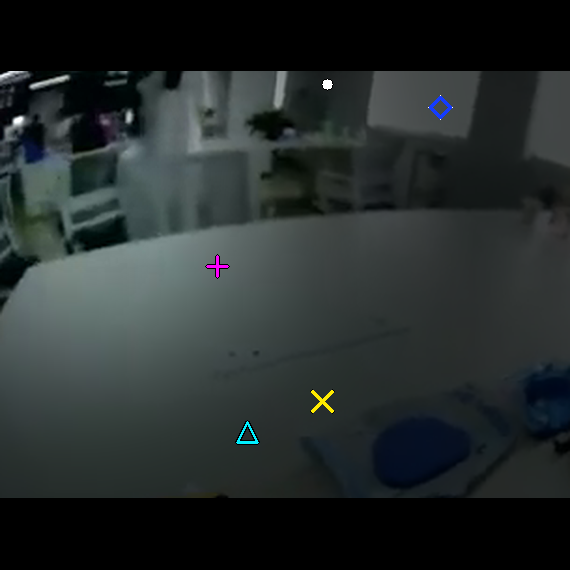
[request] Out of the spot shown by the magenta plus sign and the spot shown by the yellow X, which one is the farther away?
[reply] The spot shown by the magenta plus sign.
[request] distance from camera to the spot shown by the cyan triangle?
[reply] 40 cm.
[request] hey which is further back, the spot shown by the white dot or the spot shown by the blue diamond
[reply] The spot shown by the white dot.
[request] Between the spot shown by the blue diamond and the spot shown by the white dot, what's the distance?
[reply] 238 cm.
